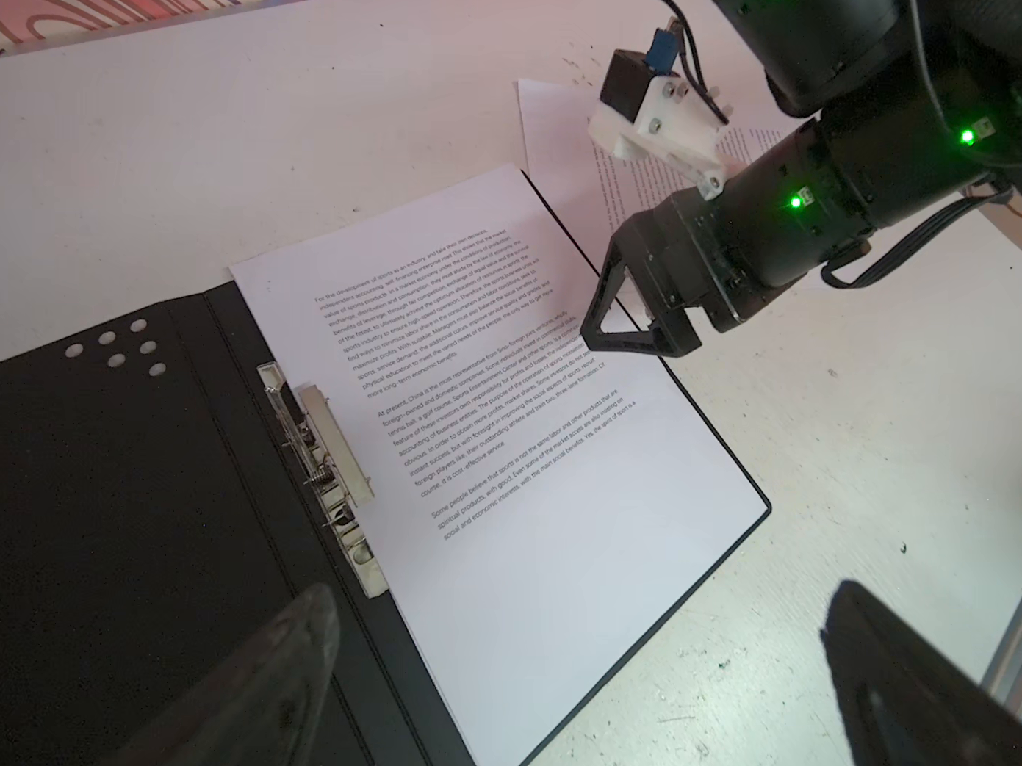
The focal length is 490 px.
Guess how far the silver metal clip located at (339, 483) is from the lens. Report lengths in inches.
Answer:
10.5
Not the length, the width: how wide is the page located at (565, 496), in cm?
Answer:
21.1
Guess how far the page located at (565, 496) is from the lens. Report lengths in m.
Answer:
0.299
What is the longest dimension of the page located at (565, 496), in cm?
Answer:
31.0
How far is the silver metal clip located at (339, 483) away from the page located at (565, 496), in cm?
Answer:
12.7
